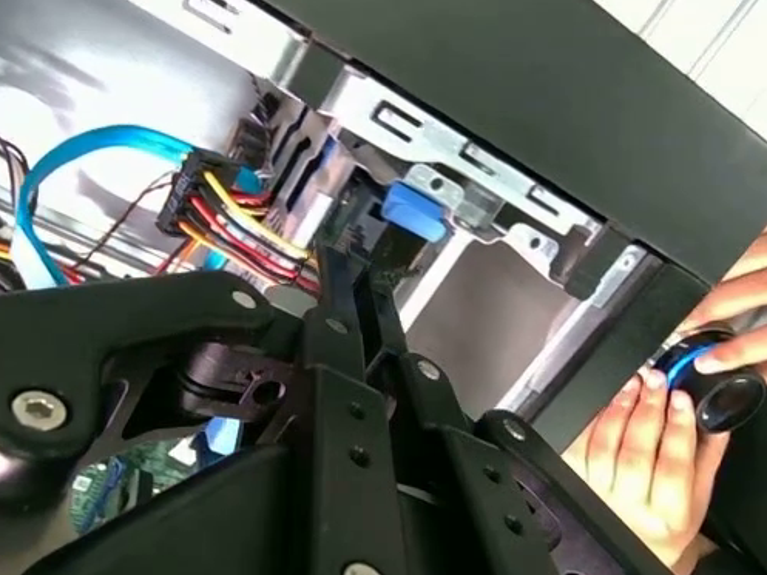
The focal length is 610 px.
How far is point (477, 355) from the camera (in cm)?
24.3
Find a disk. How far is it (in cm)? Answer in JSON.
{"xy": [412, 211], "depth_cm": 15.9}
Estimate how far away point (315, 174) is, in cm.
18.9
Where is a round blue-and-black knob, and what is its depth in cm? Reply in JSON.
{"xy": [716, 393], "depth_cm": 36.8}
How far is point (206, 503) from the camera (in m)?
0.073
